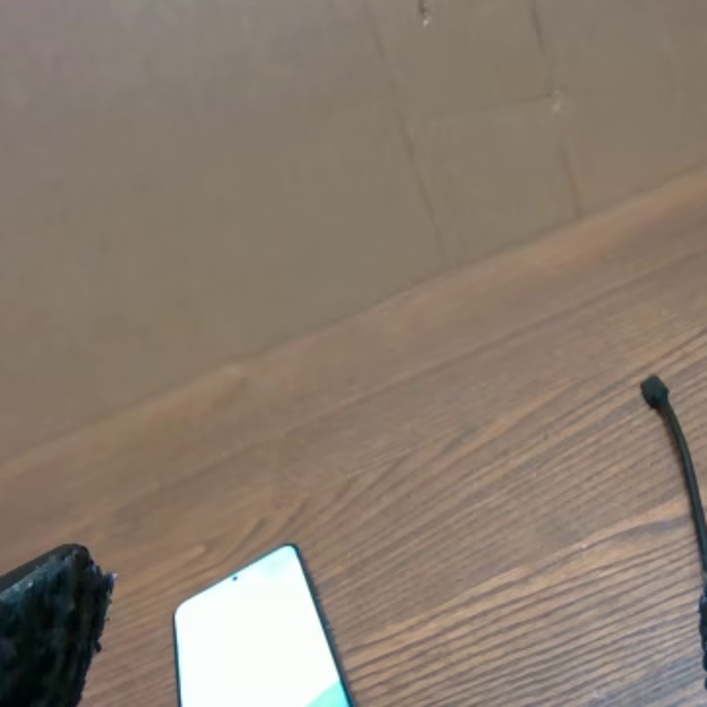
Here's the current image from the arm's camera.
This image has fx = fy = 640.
How big is the sideways gap from the hand to the phone, and which way?
73 millimeters to the left.
How far up or down in the gripper frame must the TCP shift to be aligned with the phone?
It's 187 millimeters down.
How far into the scene is the phone, counting from the camera?
I'd say 299 millimeters.
